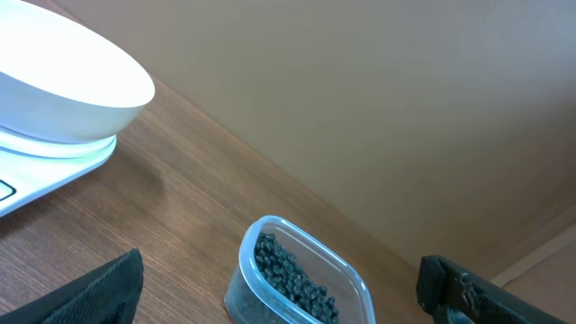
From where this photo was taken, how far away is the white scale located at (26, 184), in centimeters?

23.8 cm

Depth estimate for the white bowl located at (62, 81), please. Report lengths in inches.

13.1 in

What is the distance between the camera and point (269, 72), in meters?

0.577 m

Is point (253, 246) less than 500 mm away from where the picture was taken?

Yep

